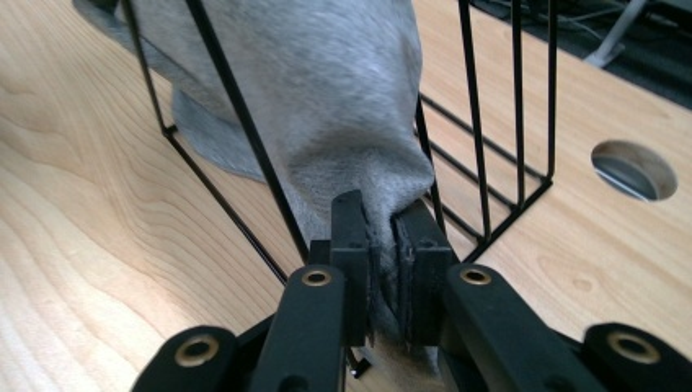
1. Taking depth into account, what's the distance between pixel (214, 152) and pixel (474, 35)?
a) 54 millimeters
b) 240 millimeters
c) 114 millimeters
b) 240 millimeters
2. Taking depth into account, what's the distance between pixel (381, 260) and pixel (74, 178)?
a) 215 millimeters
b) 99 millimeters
a) 215 millimeters
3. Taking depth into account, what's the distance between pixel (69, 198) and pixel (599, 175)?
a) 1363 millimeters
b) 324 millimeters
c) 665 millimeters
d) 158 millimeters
b) 324 millimeters
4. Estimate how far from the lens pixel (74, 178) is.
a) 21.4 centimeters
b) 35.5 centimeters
a) 21.4 centimeters
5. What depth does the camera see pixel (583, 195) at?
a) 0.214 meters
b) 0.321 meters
a) 0.214 meters
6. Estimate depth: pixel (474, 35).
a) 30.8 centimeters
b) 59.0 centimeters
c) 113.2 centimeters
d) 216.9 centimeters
a) 30.8 centimeters
